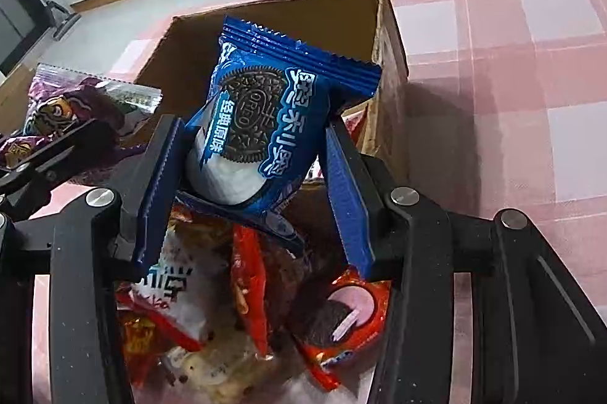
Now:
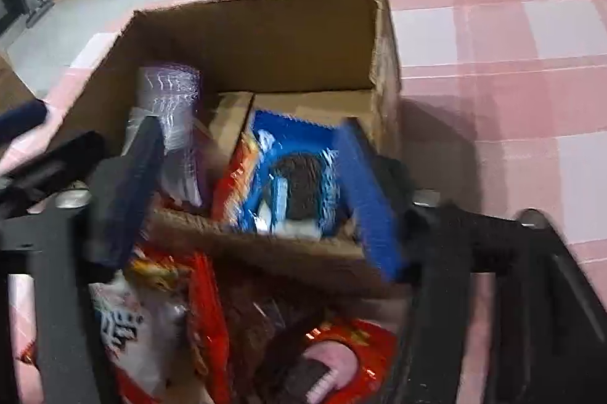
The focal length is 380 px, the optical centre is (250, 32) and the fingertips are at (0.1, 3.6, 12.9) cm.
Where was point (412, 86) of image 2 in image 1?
[418, 71]
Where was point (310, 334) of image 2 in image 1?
[335, 281]
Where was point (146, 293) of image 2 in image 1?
[194, 249]
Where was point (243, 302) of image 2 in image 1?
[277, 248]
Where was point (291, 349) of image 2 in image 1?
[319, 295]
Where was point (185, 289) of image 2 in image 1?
[229, 243]
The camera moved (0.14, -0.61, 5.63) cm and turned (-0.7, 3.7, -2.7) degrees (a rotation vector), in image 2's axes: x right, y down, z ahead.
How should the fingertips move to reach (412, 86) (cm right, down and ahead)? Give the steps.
Match in image 1: (418, 71)
Lens distortion: too large to triangulate
Depth ≈ 33.2 cm
Right of the camera ≈ 15.2 cm
Down from the camera ≈ 5.1 cm
From the fingertips = (right, down, depth) - fingertips = (15.2, 5.1, 33.2) - (0.1, 3.6, 12.9) = (15.1, 1.5, 20.3) cm
Is that point where the fingertips would close? no
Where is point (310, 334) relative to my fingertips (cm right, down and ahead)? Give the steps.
Match in image 1: (335, 281)
Lens distortion: too large to triangulate
Depth ≈ 17.3 cm
Right of the camera ≈ 3.6 cm
Down from the camera ≈ 18.3 cm
From the fingertips = (right, down, depth) - fingertips = (3.6, 18.3, 17.3) - (0.1, 3.6, 12.9) = (3.5, 14.7, 4.4) cm
Is that point where the fingertips would close? no
